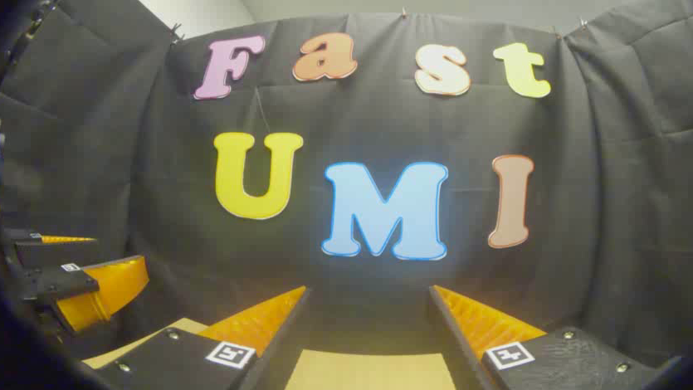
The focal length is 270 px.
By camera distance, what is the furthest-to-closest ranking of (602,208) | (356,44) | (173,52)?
(173,52) → (356,44) → (602,208)

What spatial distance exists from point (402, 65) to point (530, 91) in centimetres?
56.0

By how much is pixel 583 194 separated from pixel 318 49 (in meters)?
1.305

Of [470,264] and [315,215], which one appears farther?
[315,215]

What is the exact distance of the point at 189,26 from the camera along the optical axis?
1.610 metres

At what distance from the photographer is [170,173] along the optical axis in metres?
0.901

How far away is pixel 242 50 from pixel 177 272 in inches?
48.66

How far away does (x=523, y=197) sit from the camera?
0.703 metres

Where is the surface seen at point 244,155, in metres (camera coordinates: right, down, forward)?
(-0.372, -0.153, 0.902)

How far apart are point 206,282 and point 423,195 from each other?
819 millimetres

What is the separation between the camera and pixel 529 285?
67.2 centimetres

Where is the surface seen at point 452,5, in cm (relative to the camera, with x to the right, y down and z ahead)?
(102.4, -217.4, 187.7)

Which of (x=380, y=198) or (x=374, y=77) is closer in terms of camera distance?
(x=380, y=198)

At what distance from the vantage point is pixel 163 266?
2.500 ft

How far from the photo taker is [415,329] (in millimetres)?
709

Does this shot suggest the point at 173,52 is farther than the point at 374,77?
Yes

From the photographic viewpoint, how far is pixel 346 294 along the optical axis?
771 mm

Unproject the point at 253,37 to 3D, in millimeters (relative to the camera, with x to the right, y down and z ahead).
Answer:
(-549, -959, 1165)

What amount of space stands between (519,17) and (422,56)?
2163mm

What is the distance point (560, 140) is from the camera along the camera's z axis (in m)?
0.705

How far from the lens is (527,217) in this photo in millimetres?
697

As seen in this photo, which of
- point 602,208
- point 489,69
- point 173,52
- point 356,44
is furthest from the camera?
point 173,52

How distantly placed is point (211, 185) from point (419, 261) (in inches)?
29.96
